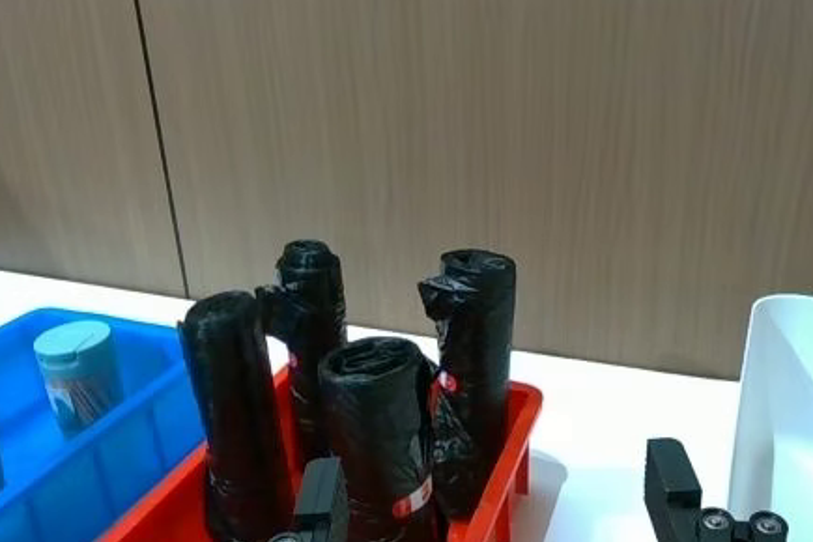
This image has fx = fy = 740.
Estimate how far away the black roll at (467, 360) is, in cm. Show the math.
Actual size ~ 16.6 cm
Endpoints: (467, 249), (467, 516)
Size in pixels = 516 - 249 = 267 px
Distance = focal length * actual size / size in pixels = 740 * 16.6 / 267 = 46.0 cm
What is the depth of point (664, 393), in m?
0.599
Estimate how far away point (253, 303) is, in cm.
38.1
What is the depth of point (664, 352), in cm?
62.5
